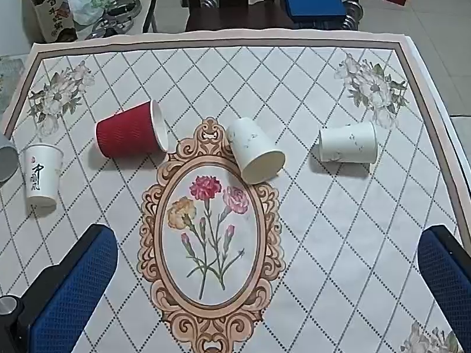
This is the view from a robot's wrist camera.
How wide is the oval motif from the gripper's point of view?

146 mm

